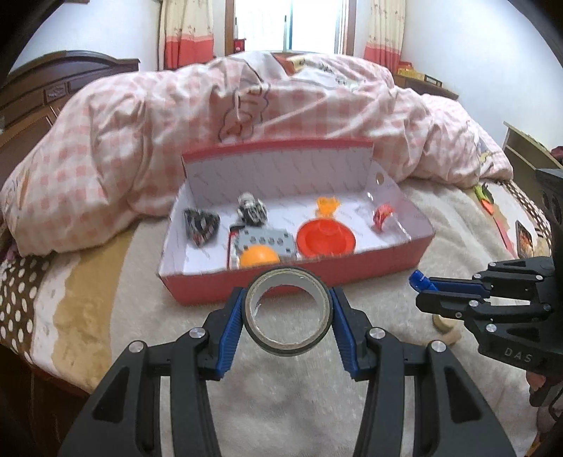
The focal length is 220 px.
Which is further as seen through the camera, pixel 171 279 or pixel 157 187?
pixel 157 187

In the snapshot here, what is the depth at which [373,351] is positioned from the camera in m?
0.070

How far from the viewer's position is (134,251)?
237mm

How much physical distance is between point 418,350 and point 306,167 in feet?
0.889

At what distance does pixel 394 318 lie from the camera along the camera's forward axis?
0.597 ft

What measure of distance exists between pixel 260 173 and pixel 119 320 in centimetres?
25.8

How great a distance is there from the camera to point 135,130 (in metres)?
0.222

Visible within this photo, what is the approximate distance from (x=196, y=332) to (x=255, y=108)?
0.311m

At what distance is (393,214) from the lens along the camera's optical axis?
24.7cm

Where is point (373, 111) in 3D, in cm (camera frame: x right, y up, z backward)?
(13.1, 18.8, -26.9)

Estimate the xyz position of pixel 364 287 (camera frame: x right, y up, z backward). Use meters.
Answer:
(0.081, -0.054, -0.210)

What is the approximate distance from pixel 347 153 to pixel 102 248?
1.325ft

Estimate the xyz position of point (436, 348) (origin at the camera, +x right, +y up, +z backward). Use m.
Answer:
(0.058, -0.044, -0.060)

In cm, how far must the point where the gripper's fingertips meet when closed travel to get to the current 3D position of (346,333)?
5.7

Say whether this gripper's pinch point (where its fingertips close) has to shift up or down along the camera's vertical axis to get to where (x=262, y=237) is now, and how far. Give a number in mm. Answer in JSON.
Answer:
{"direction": "up", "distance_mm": 32}

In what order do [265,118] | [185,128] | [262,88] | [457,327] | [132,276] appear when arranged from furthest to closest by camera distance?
1. [265,118]
2. [262,88]
3. [185,128]
4. [132,276]
5. [457,327]

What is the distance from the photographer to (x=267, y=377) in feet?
0.477

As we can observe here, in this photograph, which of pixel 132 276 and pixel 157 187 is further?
pixel 157 187

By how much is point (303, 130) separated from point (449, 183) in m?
0.365

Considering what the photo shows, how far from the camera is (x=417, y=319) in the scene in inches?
7.04

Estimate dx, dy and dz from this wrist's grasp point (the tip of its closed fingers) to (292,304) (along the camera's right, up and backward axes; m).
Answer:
(0.006, -0.030, -0.066)

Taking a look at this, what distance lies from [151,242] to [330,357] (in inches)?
10.10

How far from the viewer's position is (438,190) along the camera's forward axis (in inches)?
14.76

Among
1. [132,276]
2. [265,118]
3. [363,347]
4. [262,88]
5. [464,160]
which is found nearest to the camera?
[363,347]

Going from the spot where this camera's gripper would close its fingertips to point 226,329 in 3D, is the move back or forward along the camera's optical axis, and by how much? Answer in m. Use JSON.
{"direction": "back", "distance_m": 0.050}

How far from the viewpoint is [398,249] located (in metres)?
0.190

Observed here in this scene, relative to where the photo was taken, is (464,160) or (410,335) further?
(464,160)
